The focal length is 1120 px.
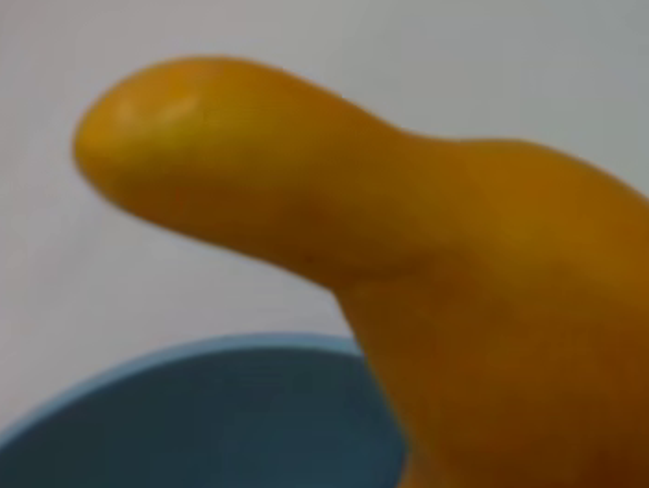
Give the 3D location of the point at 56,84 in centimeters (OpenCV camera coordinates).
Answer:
(-11.6, -7.0, 49.5)

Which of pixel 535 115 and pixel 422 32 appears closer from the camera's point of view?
pixel 535 115

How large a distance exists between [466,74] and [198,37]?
0.134 metres

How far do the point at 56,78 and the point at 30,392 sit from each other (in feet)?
0.588

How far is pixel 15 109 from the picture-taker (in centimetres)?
49.0

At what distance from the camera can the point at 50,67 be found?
19.91 inches

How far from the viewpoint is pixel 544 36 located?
0.417m

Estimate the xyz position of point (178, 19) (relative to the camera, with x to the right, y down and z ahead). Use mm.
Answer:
(-65, -101, 505)

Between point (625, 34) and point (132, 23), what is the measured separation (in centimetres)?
22.8

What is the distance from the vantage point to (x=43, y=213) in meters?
0.430

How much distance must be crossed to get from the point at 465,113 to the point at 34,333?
0.166m

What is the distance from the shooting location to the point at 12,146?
0.469 meters

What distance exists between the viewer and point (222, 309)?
365mm

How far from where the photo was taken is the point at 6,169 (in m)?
0.459

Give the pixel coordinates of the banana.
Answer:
[513, 318]

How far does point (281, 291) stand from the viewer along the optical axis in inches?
14.32
